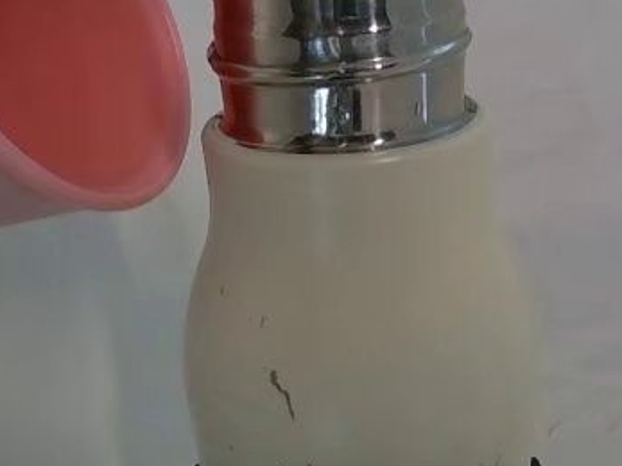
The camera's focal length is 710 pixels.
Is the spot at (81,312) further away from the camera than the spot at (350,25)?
yes
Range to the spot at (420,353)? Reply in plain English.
The spot at (420,353) has a depth from the camera of 0.109m.
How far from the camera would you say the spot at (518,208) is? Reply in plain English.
Along the camera's viewing axis, the spot at (518,208) is 0.427m out.
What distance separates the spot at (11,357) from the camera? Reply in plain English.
From the viewpoint of this photo, the spot at (11,357) is 0.194m away.
